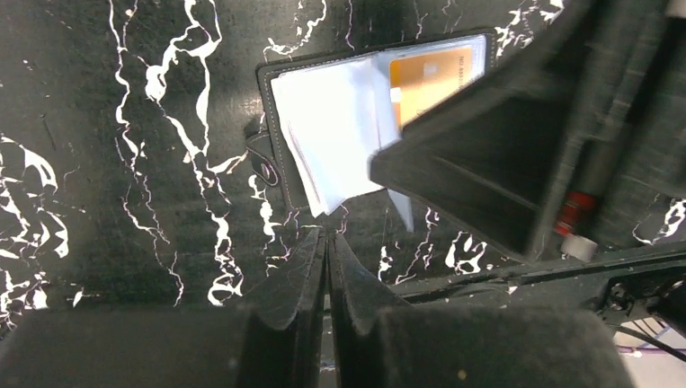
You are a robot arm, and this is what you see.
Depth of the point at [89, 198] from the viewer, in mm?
About 244 mm

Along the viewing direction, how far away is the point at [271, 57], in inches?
About 9.1 in

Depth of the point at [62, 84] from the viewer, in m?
About 0.209 m

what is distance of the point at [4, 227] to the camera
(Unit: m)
About 0.238 m

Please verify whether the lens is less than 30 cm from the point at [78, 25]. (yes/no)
Yes

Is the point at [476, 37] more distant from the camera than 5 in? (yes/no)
Yes

